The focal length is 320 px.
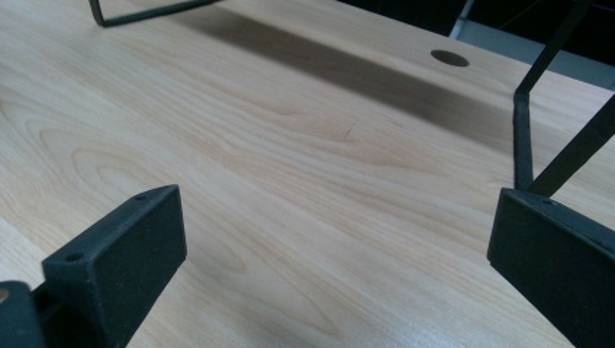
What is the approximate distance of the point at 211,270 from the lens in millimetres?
107

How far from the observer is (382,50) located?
279 millimetres

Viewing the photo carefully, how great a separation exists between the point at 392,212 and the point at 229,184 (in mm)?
72

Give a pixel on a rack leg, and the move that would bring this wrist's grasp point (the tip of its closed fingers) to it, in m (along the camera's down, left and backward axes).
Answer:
(524, 137), offset (-0.029, -0.125, -0.081)

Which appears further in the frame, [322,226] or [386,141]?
[386,141]

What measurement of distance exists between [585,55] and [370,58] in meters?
1.33

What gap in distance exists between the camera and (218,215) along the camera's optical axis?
12.4 centimetres

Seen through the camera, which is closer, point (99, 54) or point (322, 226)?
point (322, 226)

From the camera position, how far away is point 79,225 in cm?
11.1

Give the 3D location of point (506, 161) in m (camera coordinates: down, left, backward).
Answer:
(-0.007, -0.114, -0.179)

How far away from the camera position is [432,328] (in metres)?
0.10

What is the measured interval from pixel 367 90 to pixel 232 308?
6.65 inches

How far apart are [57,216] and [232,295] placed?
7.1 cm

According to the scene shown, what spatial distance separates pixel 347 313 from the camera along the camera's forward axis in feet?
0.34

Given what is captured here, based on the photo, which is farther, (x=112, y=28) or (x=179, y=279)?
(x=112, y=28)

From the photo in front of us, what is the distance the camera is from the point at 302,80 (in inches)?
8.49

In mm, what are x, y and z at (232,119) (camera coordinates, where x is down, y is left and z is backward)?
(-30, 41, -172)

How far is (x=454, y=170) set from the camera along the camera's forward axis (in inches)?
6.58
